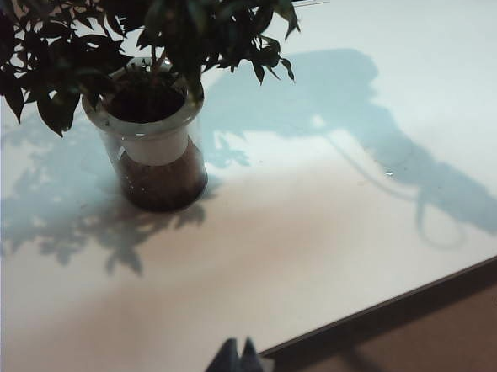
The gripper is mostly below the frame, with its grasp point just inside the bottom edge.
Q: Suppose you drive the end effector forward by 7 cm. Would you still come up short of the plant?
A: yes
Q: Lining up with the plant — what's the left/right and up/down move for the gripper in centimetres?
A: left 13.1 / up 3.9
